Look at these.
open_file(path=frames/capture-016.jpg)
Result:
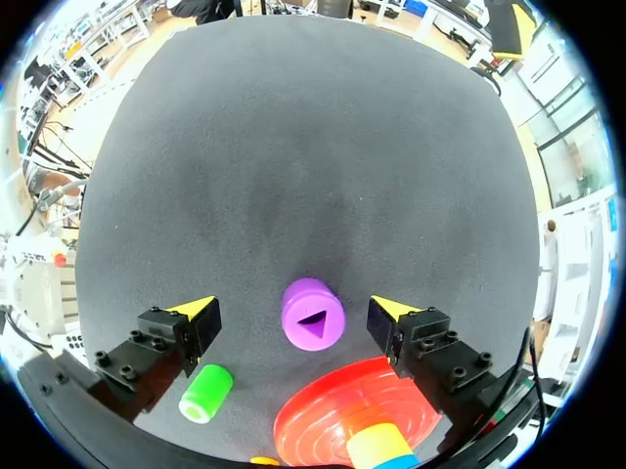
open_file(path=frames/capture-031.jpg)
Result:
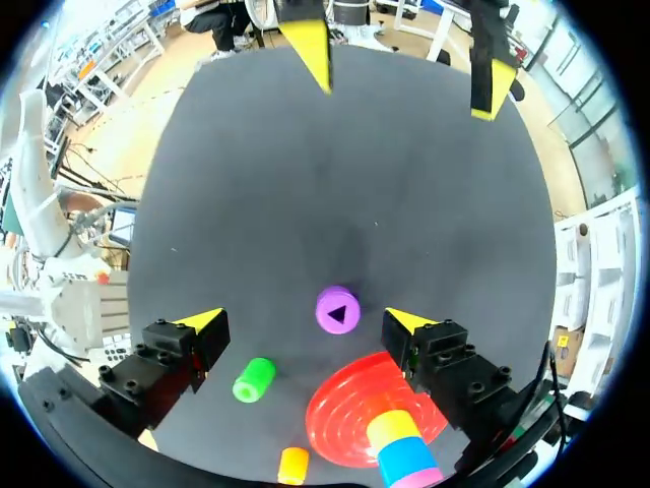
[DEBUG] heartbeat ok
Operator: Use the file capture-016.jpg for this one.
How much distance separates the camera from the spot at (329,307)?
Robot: 8.8 centimetres
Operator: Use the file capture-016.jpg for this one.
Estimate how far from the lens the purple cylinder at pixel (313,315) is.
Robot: 9.0 centimetres
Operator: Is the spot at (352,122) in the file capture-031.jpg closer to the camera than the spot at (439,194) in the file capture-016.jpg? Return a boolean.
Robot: false
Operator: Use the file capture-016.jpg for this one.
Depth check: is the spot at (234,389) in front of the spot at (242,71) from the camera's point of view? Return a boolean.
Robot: true
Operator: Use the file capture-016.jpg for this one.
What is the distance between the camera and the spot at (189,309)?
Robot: 8.6 centimetres
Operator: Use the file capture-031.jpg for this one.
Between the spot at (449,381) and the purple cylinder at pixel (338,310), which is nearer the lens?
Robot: the spot at (449,381)
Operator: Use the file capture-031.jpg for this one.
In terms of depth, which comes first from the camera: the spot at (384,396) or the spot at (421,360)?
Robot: the spot at (421,360)
